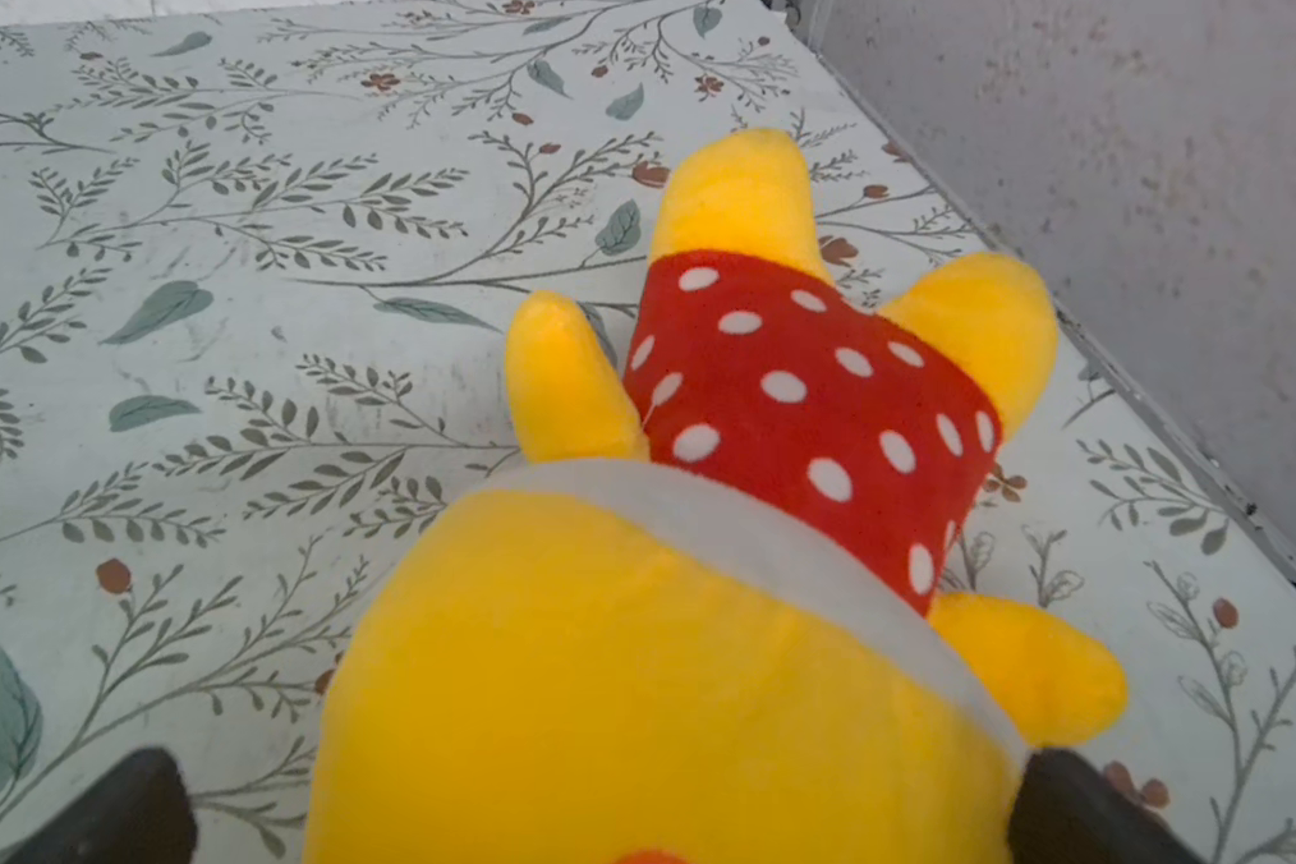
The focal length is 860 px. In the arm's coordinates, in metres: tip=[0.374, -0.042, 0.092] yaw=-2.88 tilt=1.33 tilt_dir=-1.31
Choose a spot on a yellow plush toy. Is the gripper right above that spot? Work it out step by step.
Yellow plush toy: at (651, 762)
Spot straight below the gripper: (610, 808)
Gap right in the picture ~ 0.005 m
Gap up in the picture ~ 0.004 m
Picture right, in the arm's axes = (cos(yaw), sin(yaw)) = (cos(-2.88), sin(-2.88)) = (-0.966, -0.259)
Picture up, in the arm's axes = (-sin(yaw), cos(yaw)) = (0.259, -0.966)
Move = gap right * picture right + gap up * picture up = 0.005 * (-0.966, -0.259) + 0.004 * (0.259, -0.966) = (-0.004, -0.005) m
Target = tip + move = (0.374, -0.042) + (-0.004, -0.005) = (0.370, -0.047) m
Distance to move = sqrt((-0.004)**2 + (-0.005)**2) = 0.006 m
Lined up (within 0.02 m)? 0.006 < 0.02, so yes
